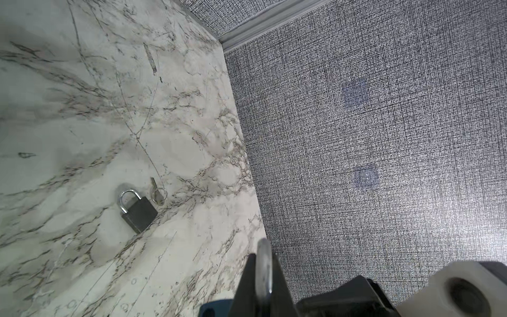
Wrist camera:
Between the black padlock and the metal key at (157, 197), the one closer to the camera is the black padlock.
